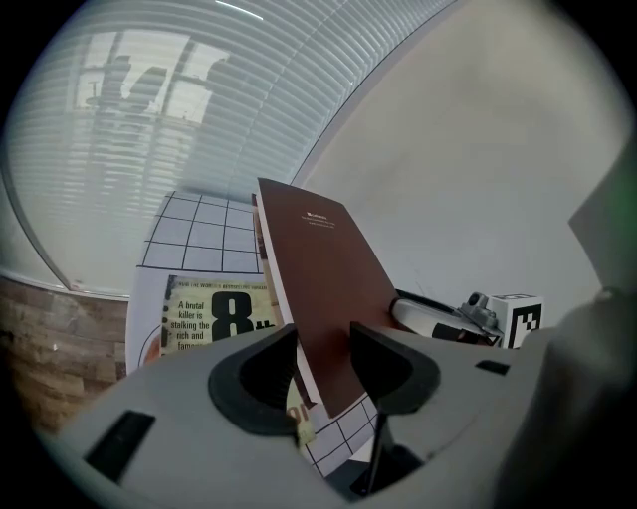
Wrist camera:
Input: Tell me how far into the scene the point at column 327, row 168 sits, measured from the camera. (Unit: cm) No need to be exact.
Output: 38 cm
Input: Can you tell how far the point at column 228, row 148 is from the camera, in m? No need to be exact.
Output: 0.27 m
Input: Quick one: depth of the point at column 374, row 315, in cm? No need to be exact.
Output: 12 cm
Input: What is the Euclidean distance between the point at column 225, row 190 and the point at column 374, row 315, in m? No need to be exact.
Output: 0.44 m
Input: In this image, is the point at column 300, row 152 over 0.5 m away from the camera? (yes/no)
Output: no
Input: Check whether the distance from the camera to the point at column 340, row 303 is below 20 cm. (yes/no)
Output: yes
